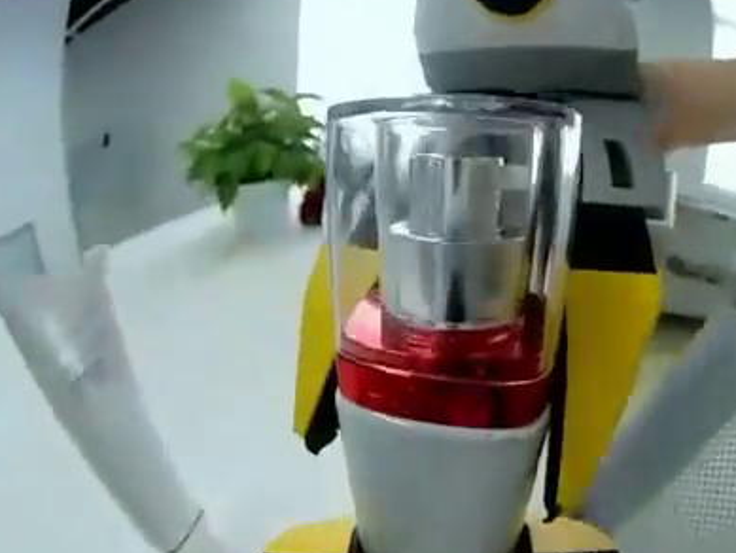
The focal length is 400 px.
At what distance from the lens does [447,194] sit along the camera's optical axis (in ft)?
0.169

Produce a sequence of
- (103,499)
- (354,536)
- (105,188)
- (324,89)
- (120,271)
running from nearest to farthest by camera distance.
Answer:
(354,536) → (103,499) → (120,271) → (324,89) → (105,188)

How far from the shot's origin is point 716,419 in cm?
13.4

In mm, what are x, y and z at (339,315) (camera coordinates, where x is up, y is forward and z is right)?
(-6, 68, -5)

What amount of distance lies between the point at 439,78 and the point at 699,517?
0.768ft

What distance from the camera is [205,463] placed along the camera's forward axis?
0.880 feet

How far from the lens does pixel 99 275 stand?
0.146 m

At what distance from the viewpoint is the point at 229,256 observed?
2.545 ft

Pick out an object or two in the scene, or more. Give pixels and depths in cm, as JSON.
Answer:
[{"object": "white tube", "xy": [91, 383], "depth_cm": 13.4}, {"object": "pump bottle", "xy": [441, 356], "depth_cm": 5.7}]

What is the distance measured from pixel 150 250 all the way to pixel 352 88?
1.603m

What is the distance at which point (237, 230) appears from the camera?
99.0 centimetres

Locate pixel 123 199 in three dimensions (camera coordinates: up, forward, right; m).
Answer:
(0.640, 2.555, -1.820)

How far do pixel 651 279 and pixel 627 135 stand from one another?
60mm

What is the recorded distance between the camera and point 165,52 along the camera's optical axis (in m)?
2.161

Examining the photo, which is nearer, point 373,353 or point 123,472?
point 373,353

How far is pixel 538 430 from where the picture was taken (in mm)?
60

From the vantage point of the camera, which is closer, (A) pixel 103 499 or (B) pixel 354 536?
(B) pixel 354 536

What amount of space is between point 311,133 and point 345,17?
5.222 ft
